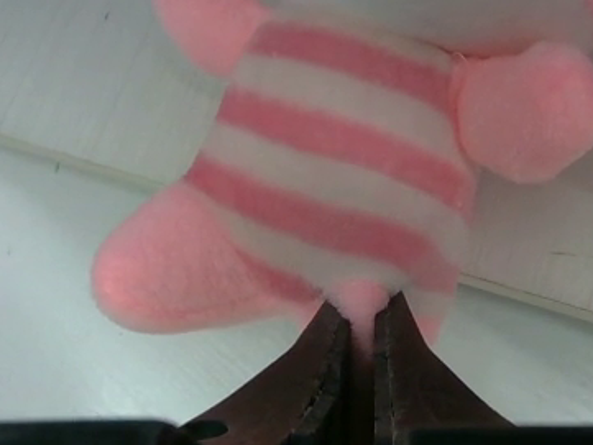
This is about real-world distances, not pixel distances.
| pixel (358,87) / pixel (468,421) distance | 9.1 cm |
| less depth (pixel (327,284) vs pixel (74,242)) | pixel (327,284) |
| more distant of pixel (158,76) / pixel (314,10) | pixel (158,76) |
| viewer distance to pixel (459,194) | 14.9 cm |
